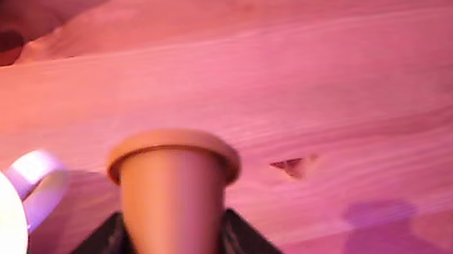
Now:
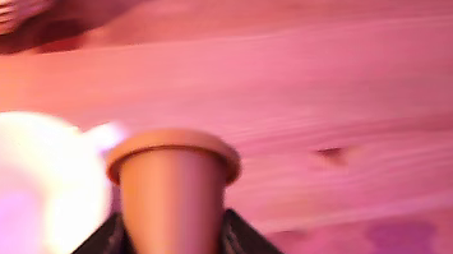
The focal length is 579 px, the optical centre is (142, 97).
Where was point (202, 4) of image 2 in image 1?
[150, 9]
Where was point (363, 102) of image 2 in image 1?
[322, 108]
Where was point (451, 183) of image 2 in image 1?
[417, 190]
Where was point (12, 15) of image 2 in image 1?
out of view
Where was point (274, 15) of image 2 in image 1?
[228, 18]
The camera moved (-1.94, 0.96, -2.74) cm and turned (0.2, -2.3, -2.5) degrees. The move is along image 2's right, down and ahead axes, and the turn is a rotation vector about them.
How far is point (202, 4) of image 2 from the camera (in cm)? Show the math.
In image 1: (150, 9)
Lens distortion: small
With the camera's turn undone = (150, 9) rotated by (-0.2, 2.3, 2.5) degrees = (177, 12)
Disparity in x = 177 - 202 = -25 px
Pixels from centre = 177 - 142 = 35 px
Depth = (focal length · move right - pixels from centre · move ahead) / disparity = (579 · (-1.94) - 35 · (-2.74)) / (-25) = (-1123.26 - (-95.9)) / (-25) = -1027.36 / (-25) = 41.1 cm
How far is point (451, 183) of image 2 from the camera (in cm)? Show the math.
In image 1: (417, 190)
Lens distortion: small
With the camera's turn undone = (417, 190) rotated by (-0.2, 2.3, 2.5) degrees = (442, 207)
Disparity in y = 207 - 183 = 24 px
Pixels from centre = 207 - 97 = 110 px
Depth = (focal length · move down - pixels from centre · move ahead) / disparity = (579 · 0.96 - 110 · (-2.74)) / 24 = (555.84 - (-301.4)) / 24 = 857.24 / 24 = 35.7 cm
